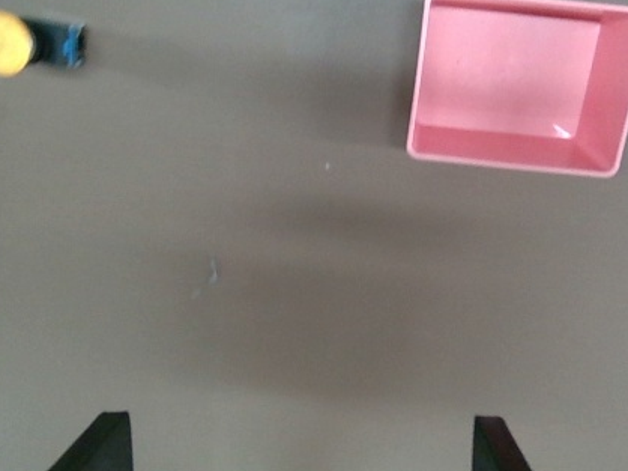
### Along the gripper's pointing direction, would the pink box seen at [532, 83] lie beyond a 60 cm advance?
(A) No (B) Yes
A

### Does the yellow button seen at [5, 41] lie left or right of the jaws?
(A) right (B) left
B

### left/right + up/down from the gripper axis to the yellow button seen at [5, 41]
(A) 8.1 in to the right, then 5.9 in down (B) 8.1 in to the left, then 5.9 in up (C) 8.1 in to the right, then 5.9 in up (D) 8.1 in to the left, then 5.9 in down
B

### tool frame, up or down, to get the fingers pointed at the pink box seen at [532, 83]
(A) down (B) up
B

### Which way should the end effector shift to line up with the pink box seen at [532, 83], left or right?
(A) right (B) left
A

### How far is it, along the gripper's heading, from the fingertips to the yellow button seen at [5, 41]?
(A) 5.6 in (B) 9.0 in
B

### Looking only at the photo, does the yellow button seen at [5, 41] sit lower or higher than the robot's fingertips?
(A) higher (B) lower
A

